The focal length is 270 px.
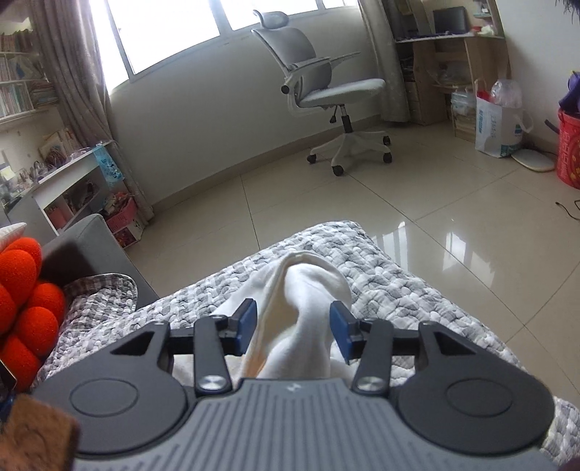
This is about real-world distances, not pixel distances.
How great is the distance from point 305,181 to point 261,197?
0.279m

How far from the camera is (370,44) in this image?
1.655 m

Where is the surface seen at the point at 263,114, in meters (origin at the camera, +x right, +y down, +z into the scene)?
(-0.219, -0.962, 1.898)

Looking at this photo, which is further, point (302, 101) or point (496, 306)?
point (302, 101)

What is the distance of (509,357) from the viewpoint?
0.597 ft

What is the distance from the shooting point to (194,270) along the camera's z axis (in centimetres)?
122.7

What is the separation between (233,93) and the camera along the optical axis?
1.762 m

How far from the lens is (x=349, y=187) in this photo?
1.370 meters

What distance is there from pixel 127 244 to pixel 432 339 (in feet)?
6.875

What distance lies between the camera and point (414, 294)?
0.902 feet

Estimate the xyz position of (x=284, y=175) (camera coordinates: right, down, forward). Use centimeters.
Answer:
(-5.1, -43.2, 177.3)

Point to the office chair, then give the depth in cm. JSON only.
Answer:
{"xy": [319, 83], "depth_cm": 150.3}

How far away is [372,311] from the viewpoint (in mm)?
269

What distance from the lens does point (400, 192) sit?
1.183 meters

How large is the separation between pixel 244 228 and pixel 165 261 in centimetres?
49.6

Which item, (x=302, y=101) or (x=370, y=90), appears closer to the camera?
(x=370, y=90)

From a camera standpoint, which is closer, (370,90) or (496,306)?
(496,306)

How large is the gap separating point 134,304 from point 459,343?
68.9 cm
